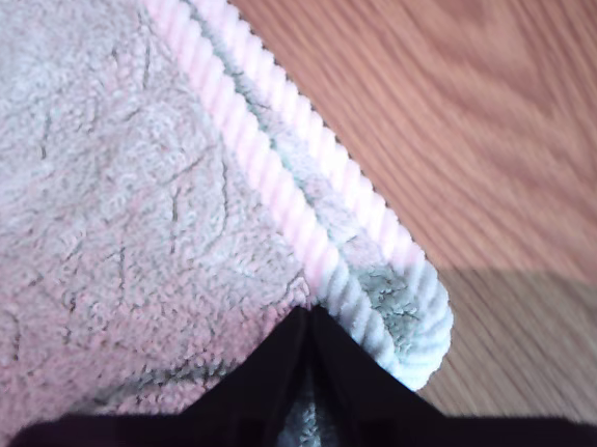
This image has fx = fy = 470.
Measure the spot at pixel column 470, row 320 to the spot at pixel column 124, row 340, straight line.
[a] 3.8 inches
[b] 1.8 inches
[a] 3.8 inches
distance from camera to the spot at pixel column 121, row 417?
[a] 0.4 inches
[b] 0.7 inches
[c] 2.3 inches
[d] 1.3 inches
[c] 2.3 inches
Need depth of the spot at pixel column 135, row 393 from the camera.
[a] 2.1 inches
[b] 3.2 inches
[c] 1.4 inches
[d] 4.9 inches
[d] 4.9 inches
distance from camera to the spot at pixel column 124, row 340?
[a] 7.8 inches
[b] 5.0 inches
[b] 5.0 inches
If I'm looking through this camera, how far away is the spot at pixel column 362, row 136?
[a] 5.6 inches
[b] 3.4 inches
[a] 5.6 inches
